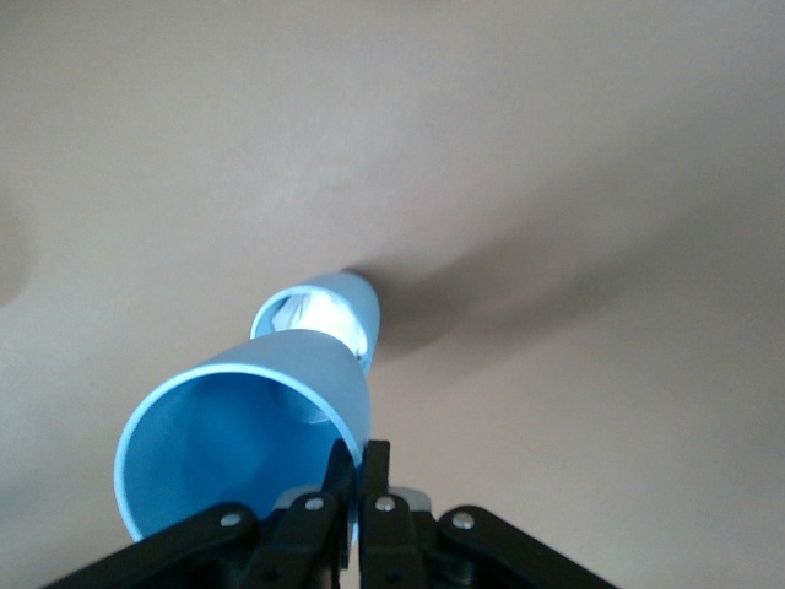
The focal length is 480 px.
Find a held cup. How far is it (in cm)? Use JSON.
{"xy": [232, 443], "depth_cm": 19.5}
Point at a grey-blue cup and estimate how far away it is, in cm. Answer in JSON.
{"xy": [348, 308], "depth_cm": 30.6}
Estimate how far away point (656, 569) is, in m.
0.43
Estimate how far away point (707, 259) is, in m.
0.35
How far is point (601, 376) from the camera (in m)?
0.39
